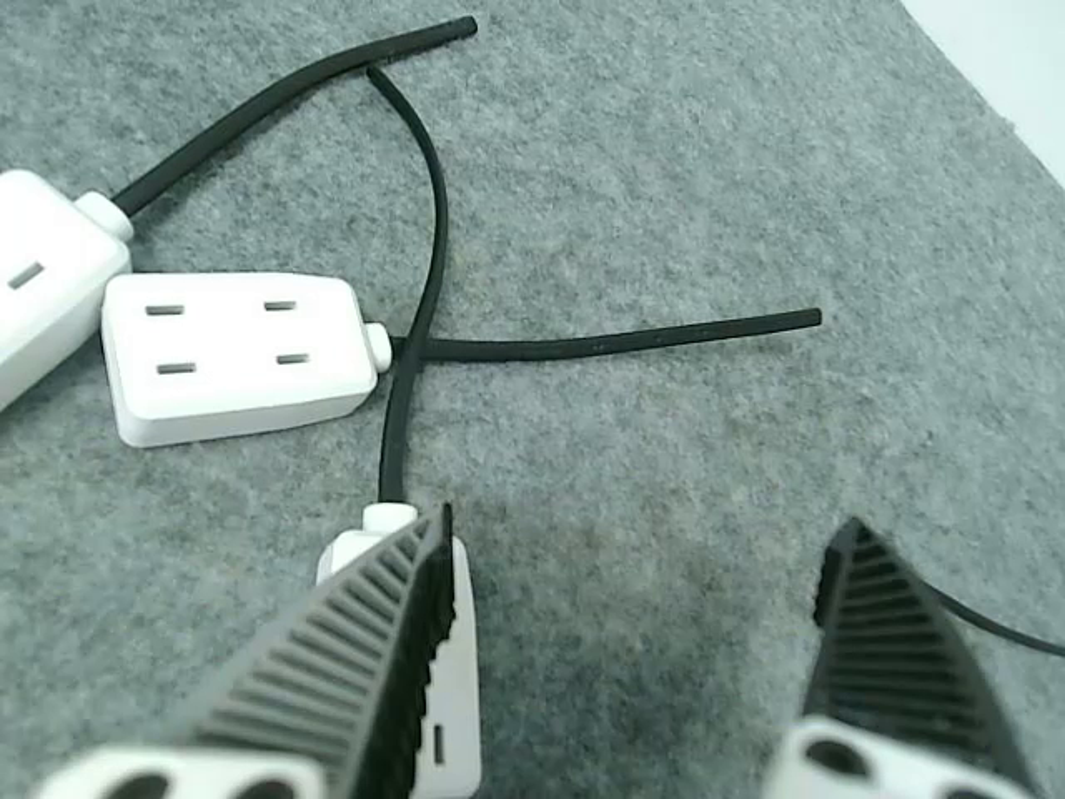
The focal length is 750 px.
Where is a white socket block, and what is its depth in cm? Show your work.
Position in the image: (230, 353)
Edges: (106, 365), (384, 330)
Apparent size = √((384 - 106)² + (365 - 330)²) = 280 px
Actual size ≈ 5.6 cm
Distance = focal length · actual size / apparent size = 750 · 5.6 / 280 = 15.0 cm
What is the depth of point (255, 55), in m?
0.196
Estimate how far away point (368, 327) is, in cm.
17.2
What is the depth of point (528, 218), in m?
0.217
